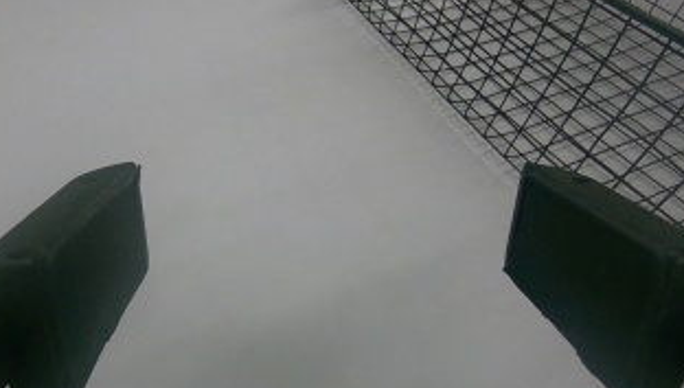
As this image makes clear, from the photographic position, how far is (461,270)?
0.171 meters

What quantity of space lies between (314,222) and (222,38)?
139mm

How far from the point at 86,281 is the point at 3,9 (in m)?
0.281

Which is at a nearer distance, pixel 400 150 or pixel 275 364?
pixel 275 364

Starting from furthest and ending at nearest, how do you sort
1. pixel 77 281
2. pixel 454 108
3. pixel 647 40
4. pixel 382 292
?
pixel 647 40 → pixel 454 108 → pixel 382 292 → pixel 77 281

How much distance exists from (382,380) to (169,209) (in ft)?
0.325

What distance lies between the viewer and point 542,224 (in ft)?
0.320

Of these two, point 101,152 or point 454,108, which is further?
point 454,108

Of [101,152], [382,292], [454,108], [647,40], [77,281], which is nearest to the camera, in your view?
[77,281]

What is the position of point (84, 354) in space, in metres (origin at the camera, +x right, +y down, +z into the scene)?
(-0.042, 0.026, 0.073)

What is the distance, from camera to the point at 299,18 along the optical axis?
0.281m

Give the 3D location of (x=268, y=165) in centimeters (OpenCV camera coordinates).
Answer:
(-3.1, -1.2, 19.8)

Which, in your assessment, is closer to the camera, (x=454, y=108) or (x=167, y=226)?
(x=167, y=226)

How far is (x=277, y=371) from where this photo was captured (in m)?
0.140

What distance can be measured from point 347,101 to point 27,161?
0.473 feet

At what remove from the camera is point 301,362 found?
5.62 inches

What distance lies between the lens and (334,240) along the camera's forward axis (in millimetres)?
175

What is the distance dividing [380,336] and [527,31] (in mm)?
213

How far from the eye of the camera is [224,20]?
27.5 cm

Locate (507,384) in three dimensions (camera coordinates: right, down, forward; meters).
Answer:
(0.049, 0.057, 0.145)

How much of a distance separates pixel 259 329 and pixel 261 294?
0.041 ft

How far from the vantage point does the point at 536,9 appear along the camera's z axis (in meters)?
0.300

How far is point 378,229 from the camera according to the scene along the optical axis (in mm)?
180
